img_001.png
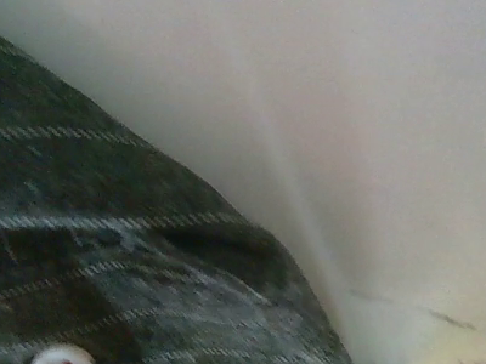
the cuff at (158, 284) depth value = 7.8 cm
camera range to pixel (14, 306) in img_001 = 8.0 cm
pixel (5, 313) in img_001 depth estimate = 8.0 cm
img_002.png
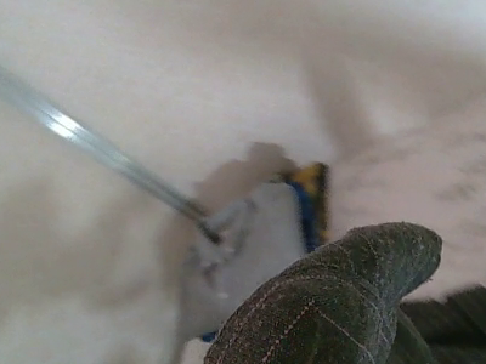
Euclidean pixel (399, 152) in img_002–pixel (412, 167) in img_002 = 5.3 cm
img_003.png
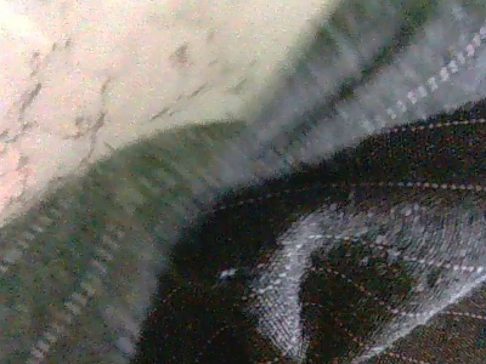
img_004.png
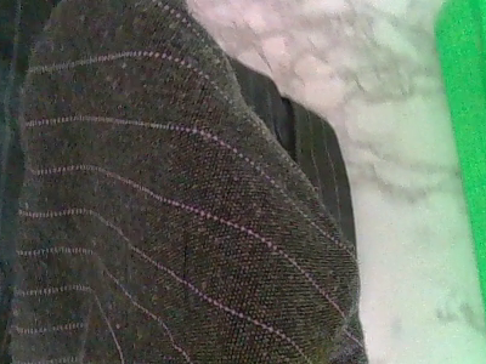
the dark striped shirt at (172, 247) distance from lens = 8.1 cm
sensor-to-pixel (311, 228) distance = 7.8 cm
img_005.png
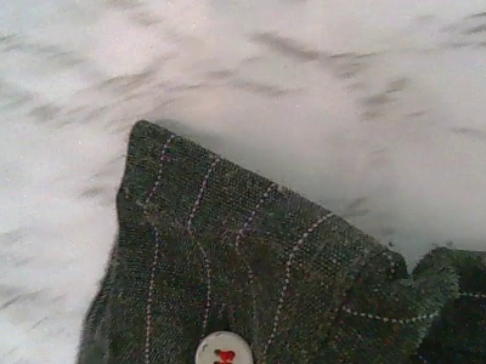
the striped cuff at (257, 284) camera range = 8.2 cm
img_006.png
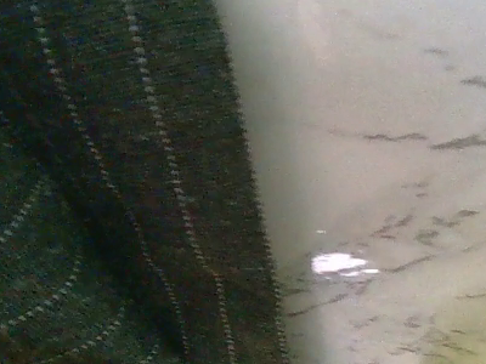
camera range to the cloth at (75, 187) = 7.9 cm
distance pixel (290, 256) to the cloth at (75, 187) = 3.8 cm
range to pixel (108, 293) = 8.1 cm
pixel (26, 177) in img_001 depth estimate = 7.0 cm
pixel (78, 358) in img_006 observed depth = 7.9 cm
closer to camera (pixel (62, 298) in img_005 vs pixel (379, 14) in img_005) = Pixel (379, 14) in img_005
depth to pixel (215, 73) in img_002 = 80.0 cm
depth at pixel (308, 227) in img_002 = 78.9 cm
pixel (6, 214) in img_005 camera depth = 11.3 cm
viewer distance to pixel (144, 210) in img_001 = 7.2 cm
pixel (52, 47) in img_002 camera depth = 84.3 cm
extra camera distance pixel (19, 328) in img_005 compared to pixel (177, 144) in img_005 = 2.4 cm
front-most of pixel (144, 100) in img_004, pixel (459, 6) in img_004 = Pixel (144, 100) in img_004
